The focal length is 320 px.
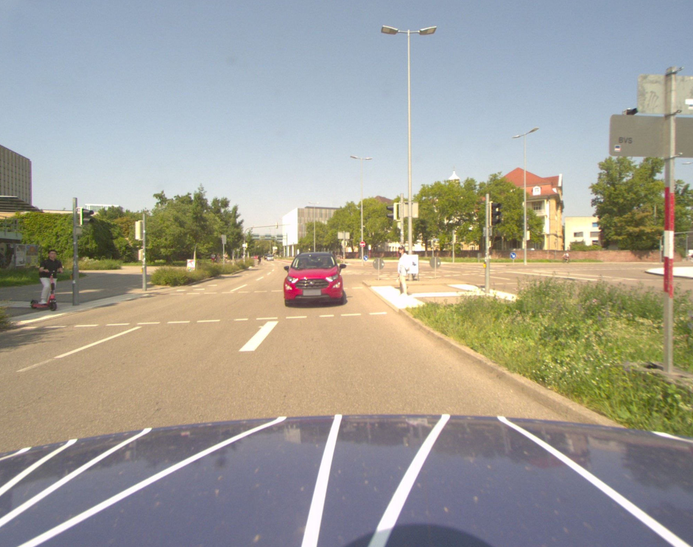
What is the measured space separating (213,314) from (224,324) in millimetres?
1572

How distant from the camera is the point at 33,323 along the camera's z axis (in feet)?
27.3

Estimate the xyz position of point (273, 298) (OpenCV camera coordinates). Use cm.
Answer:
(-276, 94, 1191)

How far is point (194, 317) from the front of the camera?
8.80 meters

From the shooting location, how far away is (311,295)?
8705 millimetres

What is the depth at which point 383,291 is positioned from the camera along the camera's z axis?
1300 cm

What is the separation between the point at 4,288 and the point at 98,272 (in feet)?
40.1

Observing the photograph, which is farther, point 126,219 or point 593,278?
point 126,219

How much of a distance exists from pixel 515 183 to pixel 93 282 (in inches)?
3442

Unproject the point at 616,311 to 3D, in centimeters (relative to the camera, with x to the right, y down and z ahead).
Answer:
(456, 64, 554)

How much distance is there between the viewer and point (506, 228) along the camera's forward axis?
65.2m

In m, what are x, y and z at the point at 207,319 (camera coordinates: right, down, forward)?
(-3.74, 1.22, 8.54)

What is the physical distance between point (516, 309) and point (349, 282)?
39.3 feet

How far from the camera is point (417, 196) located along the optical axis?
76.4 meters

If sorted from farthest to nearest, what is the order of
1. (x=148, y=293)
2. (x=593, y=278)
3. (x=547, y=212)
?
(x=547, y=212) → (x=593, y=278) → (x=148, y=293)

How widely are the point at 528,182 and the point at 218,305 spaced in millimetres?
86306

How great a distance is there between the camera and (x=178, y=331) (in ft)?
23.8

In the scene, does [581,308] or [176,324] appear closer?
[581,308]

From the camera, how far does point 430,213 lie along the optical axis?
206 feet

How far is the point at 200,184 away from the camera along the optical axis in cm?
2005

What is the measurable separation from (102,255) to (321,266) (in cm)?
3867

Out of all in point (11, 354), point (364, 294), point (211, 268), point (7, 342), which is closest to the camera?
point (11, 354)

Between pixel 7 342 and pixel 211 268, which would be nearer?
pixel 7 342
